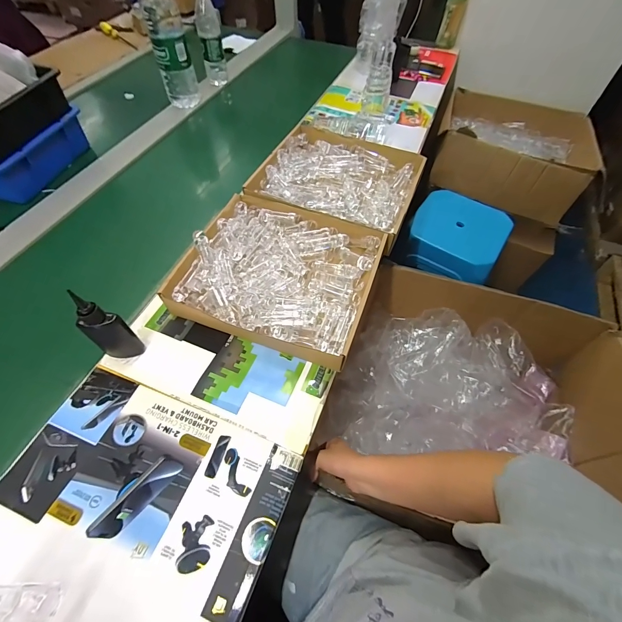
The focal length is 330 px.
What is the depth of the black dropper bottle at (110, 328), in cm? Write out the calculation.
Edge pixels: (67, 290), (139, 356)
True size: about 13.4 cm
Apparent size = sqrt((139 - 67)^2 + (356 - 290)^2) = 98 px
Distance from the camera = focal length * true size / apparent size = 330 * 13.4 / 98 = 45.1 cm
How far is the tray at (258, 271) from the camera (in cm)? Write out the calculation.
Edge pixels: (190, 249), (365, 306)
True size: about 31.7 cm
Apparent size = sqrt((365 - 190)^2 + (306 - 249)^2) = 184 px
Distance from the camera = focal length * true size / apparent size = 330 * 31.7 / 184 = 56.9 cm
